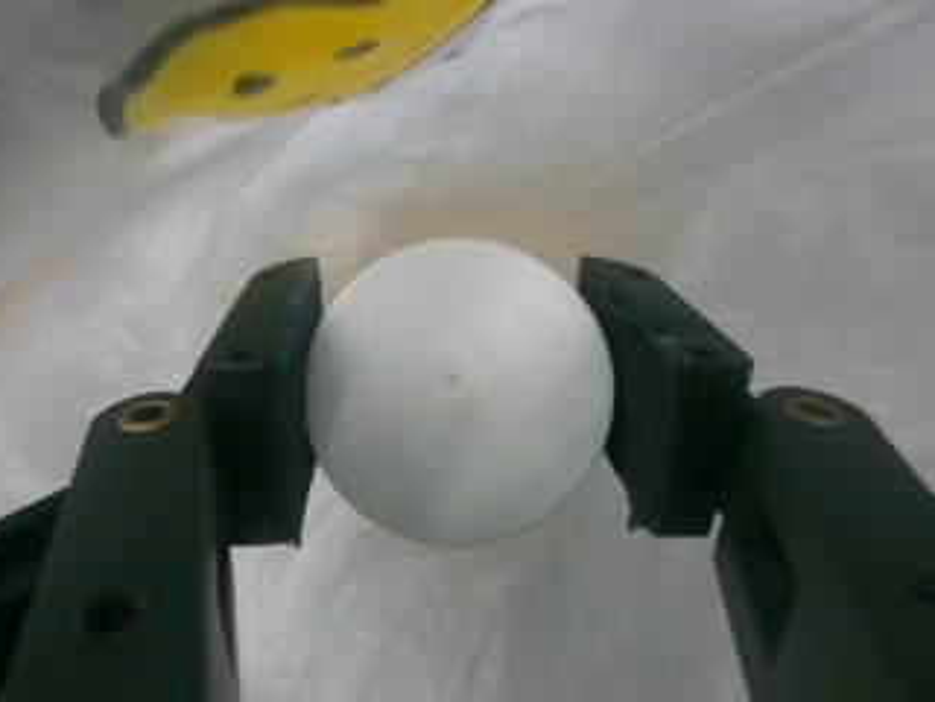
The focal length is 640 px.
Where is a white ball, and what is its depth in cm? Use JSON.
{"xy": [460, 396], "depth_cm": 9.1}
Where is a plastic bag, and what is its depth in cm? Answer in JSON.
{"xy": [822, 191], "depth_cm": 18.7}
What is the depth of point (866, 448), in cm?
6.9
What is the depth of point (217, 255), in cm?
27.8
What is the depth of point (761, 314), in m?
0.173
